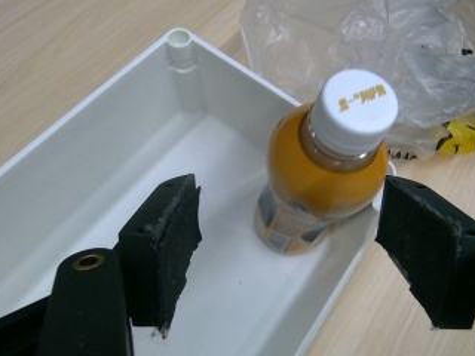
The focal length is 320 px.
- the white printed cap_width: 2.8 centimeters.
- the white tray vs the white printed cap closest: The white printed cap.
